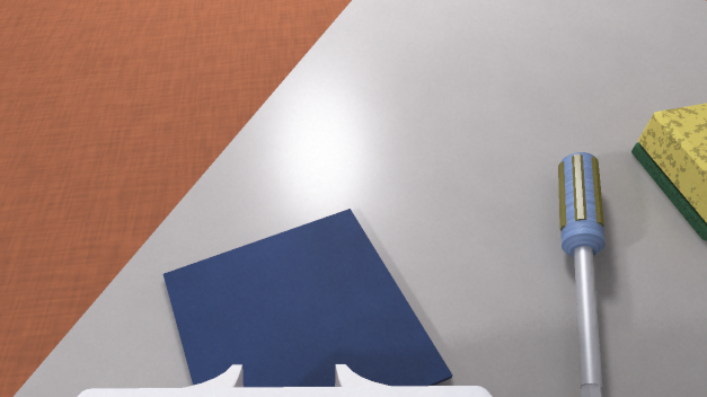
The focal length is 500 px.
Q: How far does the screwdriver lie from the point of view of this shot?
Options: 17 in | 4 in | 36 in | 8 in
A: 8 in
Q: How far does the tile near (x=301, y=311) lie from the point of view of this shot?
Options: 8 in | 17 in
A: 8 in
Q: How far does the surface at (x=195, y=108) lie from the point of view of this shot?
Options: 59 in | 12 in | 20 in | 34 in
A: 12 in
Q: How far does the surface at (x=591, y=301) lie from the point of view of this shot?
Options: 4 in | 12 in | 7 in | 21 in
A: 7 in
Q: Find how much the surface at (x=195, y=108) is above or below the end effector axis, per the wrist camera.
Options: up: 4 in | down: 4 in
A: up: 4 in
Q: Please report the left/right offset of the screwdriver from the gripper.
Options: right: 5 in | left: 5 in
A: right: 5 in
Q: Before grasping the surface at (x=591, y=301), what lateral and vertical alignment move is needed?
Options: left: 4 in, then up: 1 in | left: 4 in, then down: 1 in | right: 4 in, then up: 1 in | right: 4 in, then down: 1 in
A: right: 4 in, then up: 1 in
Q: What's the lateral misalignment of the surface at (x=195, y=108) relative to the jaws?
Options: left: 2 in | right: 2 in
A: left: 2 in
